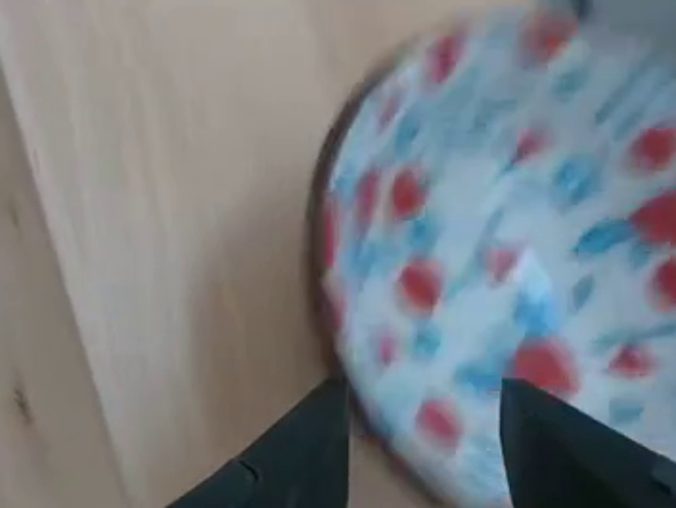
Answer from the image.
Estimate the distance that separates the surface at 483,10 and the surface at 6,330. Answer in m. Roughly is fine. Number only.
0.24
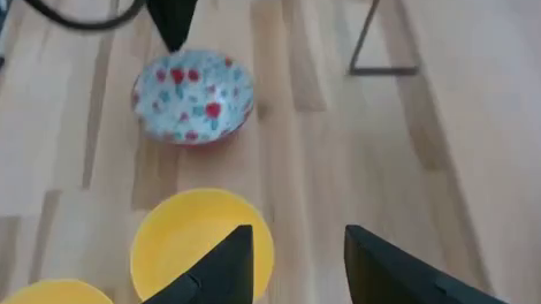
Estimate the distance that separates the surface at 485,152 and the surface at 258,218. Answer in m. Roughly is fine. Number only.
0.18
